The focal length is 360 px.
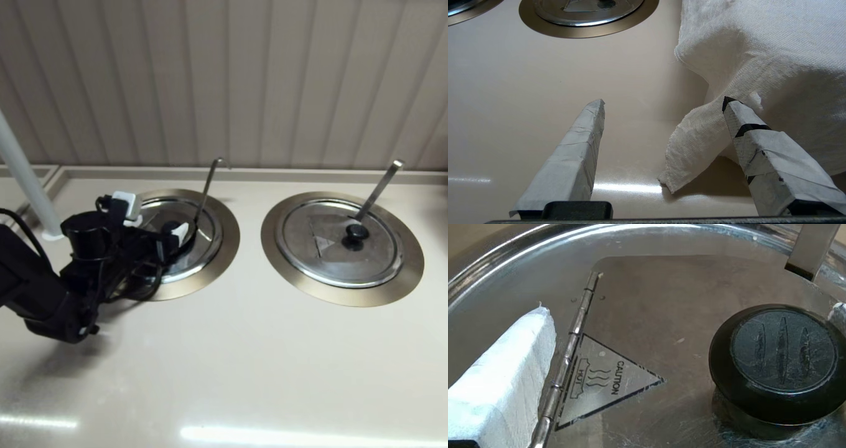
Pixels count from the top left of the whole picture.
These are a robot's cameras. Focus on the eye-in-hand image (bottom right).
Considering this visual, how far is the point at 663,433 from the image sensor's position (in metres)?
0.134

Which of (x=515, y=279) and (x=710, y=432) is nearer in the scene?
(x=710, y=432)

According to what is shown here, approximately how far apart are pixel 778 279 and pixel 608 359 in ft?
0.316

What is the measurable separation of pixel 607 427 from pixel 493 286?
9.4 cm

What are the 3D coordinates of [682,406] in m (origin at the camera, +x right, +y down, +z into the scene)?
(0.014, 0.028, 0.140)

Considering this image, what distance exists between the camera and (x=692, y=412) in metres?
0.138

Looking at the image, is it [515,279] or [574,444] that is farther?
[515,279]

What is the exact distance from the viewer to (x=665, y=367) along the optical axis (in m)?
0.150

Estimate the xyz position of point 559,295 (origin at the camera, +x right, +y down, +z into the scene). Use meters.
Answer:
(-0.042, -0.020, 0.176)

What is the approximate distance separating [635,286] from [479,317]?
0.073 meters

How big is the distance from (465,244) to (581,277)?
0.064 m

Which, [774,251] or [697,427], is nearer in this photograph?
[697,427]

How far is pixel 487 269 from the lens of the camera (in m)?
0.183

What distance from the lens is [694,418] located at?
137 mm

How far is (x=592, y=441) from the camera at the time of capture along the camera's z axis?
0.133 meters

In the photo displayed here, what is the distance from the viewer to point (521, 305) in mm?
172

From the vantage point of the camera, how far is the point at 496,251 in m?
0.187
